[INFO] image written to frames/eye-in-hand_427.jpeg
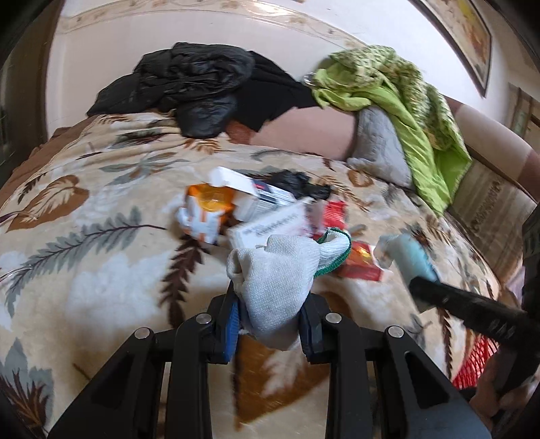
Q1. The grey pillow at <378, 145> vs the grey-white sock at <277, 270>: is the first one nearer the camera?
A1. nope

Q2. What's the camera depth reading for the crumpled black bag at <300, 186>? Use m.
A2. roughly 0.298 meters

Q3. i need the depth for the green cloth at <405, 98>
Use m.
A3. roughly 0.628 meters

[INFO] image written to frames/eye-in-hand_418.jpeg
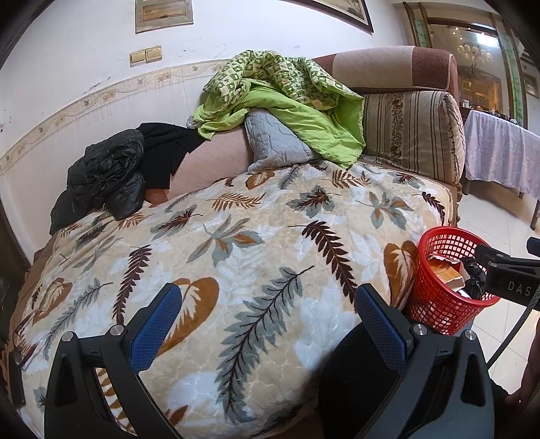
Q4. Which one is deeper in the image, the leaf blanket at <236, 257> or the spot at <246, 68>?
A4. the spot at <246, 68>

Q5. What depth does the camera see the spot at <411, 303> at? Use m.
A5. roughly 0.304 meters

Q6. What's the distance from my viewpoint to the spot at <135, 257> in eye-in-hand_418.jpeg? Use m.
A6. roughly 0.390 meters

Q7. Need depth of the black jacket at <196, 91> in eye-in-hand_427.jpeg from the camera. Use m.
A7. roughly 0.449 meters

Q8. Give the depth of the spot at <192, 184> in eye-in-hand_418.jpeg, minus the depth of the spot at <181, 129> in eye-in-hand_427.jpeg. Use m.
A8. 0.297 meters

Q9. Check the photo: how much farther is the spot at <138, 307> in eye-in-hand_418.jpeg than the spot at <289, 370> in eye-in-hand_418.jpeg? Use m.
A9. roughly 0.079 meters

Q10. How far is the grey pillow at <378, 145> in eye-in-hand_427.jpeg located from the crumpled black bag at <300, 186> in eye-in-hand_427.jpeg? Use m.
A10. roughly 0.502 meters

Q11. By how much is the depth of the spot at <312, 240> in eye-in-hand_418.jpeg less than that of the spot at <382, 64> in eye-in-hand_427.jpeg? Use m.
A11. 0.205 meters

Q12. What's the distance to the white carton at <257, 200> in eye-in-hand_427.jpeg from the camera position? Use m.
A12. roughly 0.218 meters

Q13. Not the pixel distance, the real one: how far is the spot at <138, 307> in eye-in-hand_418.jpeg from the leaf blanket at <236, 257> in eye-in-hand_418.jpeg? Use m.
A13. roughly 0.196 meters

